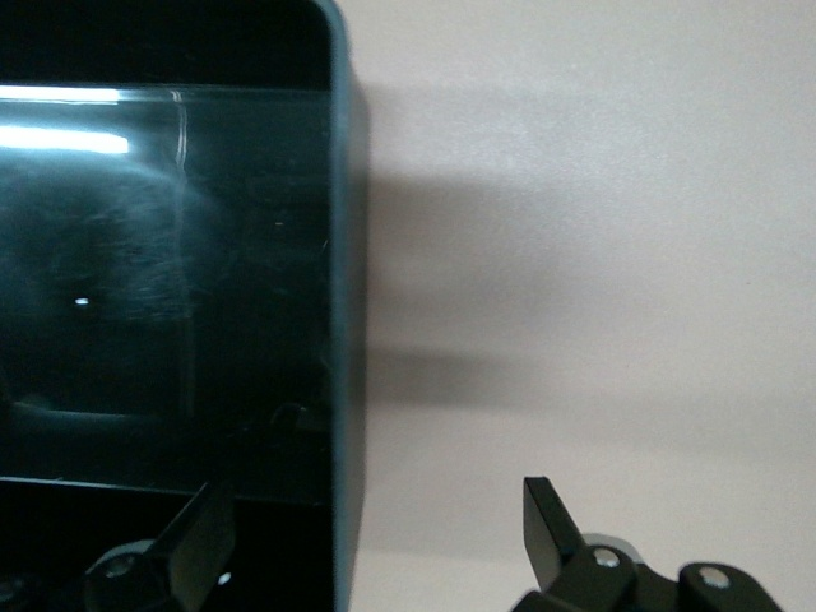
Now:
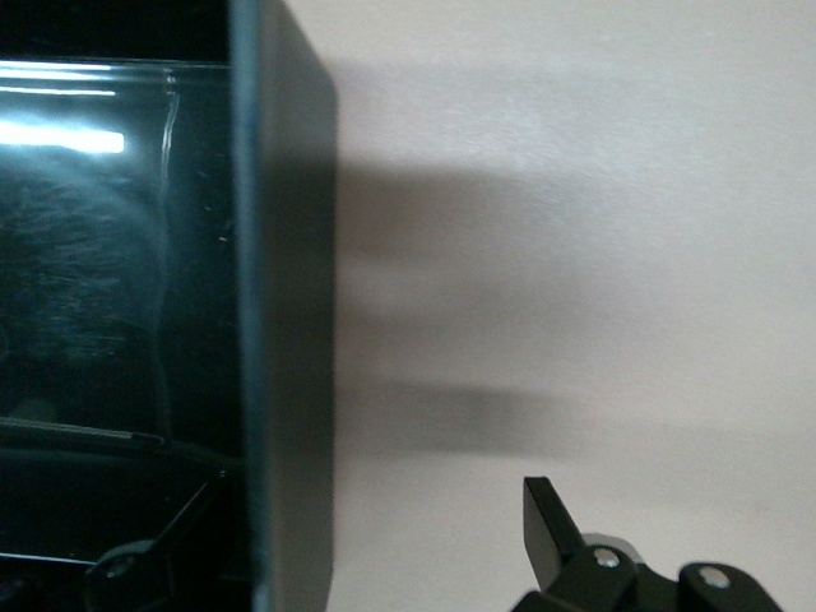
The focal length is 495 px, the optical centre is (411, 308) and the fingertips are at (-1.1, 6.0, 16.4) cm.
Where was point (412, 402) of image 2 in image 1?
[423, 364]
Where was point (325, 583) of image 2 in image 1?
[360, 510]
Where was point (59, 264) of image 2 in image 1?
[147, 246]
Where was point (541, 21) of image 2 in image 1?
[524, 53]
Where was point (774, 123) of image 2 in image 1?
[702, 129]
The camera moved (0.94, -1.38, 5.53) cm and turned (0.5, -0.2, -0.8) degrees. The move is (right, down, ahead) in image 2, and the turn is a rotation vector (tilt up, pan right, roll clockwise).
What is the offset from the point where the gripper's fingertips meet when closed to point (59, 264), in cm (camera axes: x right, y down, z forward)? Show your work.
Match in image 1: (147, 246)
Lens distortion: small
Without the rotation = (147, 246) rotated by (-0.5, 0.2, 0.8) degrees = (150, 247)
Shift in x = 150 - 59 = 91 px
Pixels from centre = 150 - 411 = -261 px
Depth = (focal length * move right - pixels from centre * move ahead) / shift = (495 * 0.94 - (-261) * 5.53) / 91 = (465.3 - (-1443.33)) / 91 = 1908.63 / 91 = 21.0 cm
Right of the camera ~ -15.2 cm
Down from the camera ~ -1.9 cm
Offset = (right, down, depth) - fingertips = (-15.2, -1.9, 21.0) - (-1.1, 6.0, 16.4) = (-14.1, -7.9, 4.6) cm
Between the fingers? no
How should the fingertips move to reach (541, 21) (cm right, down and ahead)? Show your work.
Match in image 1: (524, 53)
Lens distortion: small
Without the rotation = (524, 53) rotated by (-0.5, 0.2, 0.8) degrees = (529, 60)
Shift in y = 60 - 21 = 39 px
Pixels from centre = 60 - 308 = -248 px
Depth = (focal length * move down - pixels from centre * move ahead) / shift = (495 * (-1.38) - (-248) * 5.53) / 39 = (-683.1 - (-1371.44)) / 39 = 688.34 / 39 = 17.6 cm
Right of the camera = (x - centre x) * depth / focal length = (541 - 411) * 17.6 / 495 = 4.6 cm
Down from the camera = (y - centre y) * depth / focal length = (21 - 308) * 17.6 / 495 = -10.2 cm
Offset = (right, down, depth) - fingertips = (4.6, -10.2, 17.6) - (-1.1, 6.0, 16.4) = (5.7, -16.2, 1.2) cm
Between the fingers? no
